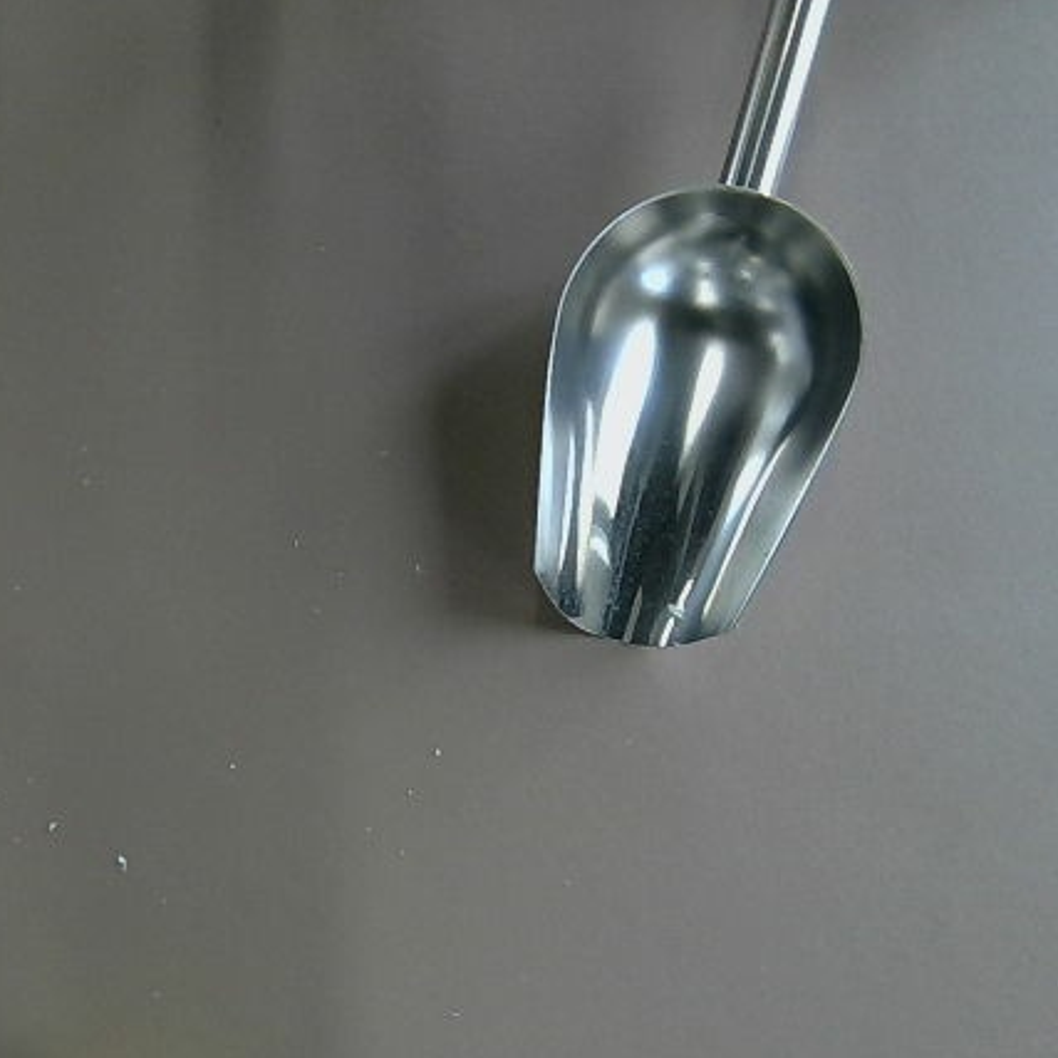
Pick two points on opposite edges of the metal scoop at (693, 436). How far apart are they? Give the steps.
True span ≈ 17.0 cm
Opposite edges: (663, 645), (739, 118)
Span in pixels = √((739 − 663)² + (645 − 118)²) = 532 px
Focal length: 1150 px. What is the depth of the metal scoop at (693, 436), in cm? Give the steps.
Depth = focal length × true span ÷ span in pixels = 1150 × 17.0 ÷ 532 = 36.7 cm
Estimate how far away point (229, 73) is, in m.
0.415
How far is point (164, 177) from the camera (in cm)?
41.2
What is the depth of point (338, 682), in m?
0.393
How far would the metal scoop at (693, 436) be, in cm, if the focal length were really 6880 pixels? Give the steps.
Depth = focal length × true span ÷ span in pixels = 6880 × 17.0 ÷ 532 = 219.8 cm
